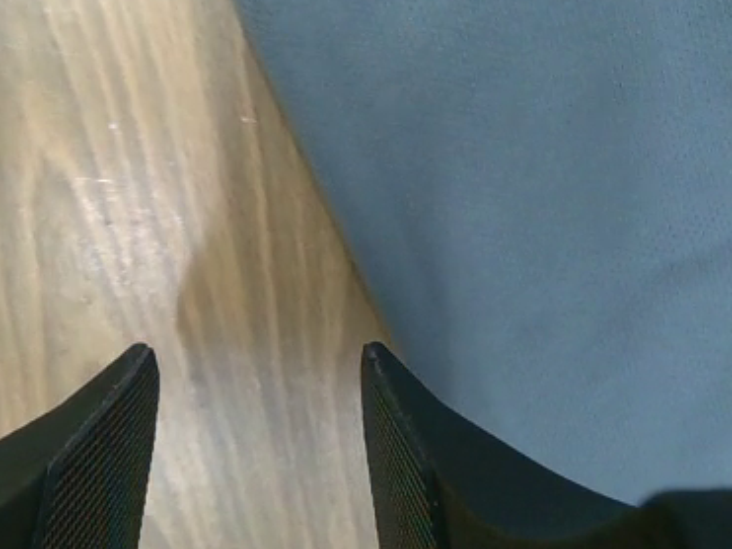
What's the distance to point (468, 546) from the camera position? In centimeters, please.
Approximately 6.5 cm
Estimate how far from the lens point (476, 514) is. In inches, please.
Approximately 2.8 in
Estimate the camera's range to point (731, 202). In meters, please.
Approximately 0.157 m
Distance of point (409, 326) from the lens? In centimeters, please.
Approximately 16.4 cm
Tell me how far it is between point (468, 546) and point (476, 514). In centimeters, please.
Approximately 0.6 cm
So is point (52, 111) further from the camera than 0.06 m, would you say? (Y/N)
Y
